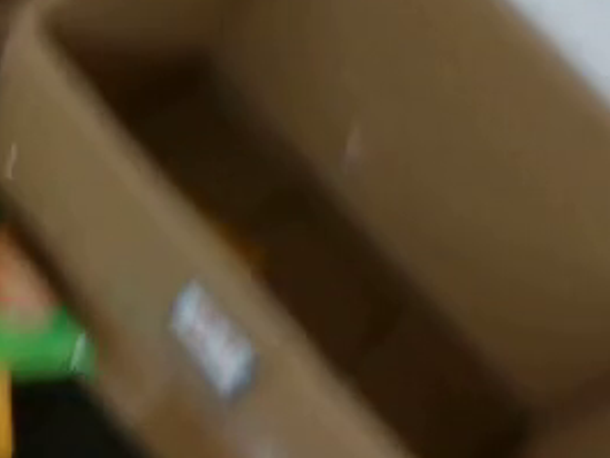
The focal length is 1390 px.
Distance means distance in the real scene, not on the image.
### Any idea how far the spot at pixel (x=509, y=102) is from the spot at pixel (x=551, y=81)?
About 2.4 centimetres.

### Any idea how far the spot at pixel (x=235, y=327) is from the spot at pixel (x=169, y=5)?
About 17.7 centimetres.

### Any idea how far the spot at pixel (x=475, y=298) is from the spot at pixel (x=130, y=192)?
About 25.0 centimetres.

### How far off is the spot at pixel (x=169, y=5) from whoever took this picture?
60.1 centimetres.

